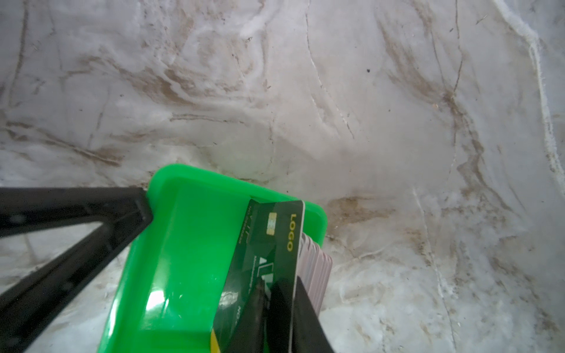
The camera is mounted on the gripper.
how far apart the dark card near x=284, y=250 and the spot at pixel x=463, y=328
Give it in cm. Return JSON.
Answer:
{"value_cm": 19.4}
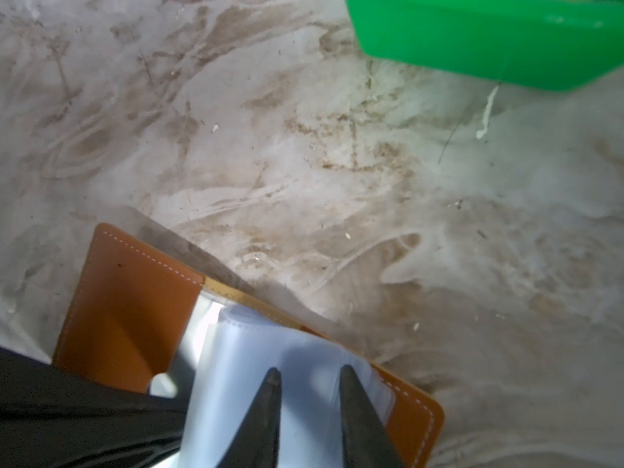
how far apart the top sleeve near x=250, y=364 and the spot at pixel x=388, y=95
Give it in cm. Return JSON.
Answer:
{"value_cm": 10.9}
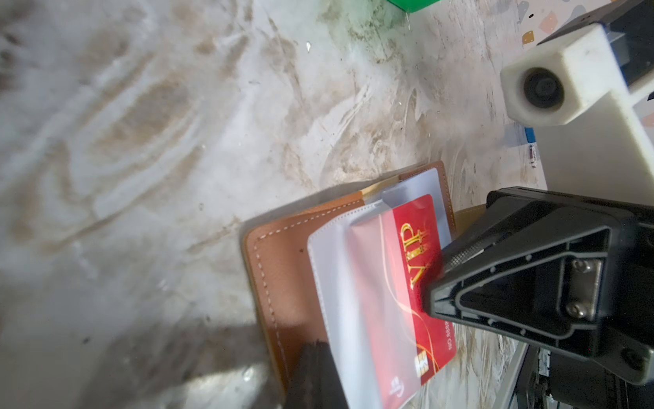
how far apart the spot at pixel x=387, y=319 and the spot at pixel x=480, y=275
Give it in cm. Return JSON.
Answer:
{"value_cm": 4.9}
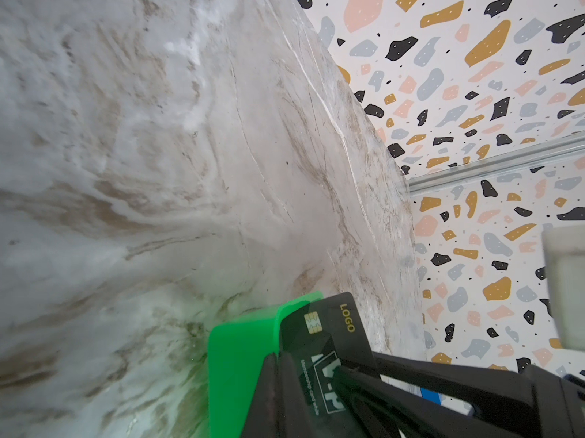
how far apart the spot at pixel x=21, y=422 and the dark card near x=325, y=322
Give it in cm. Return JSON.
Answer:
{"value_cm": 13.1}
